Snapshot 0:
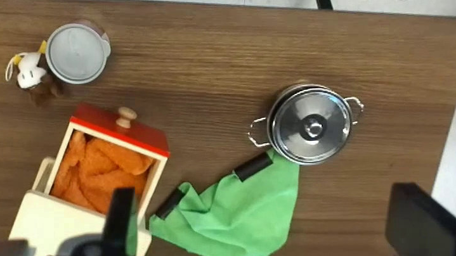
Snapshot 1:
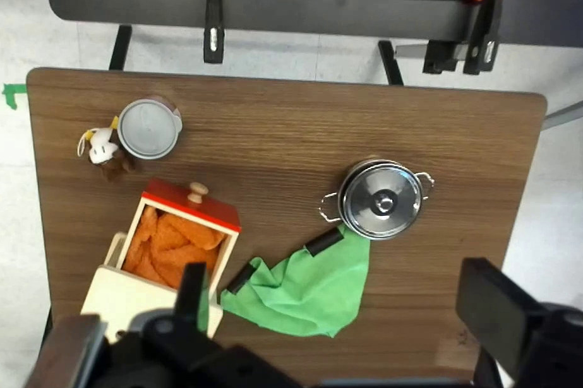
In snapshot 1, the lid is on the left.
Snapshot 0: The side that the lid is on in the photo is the left.
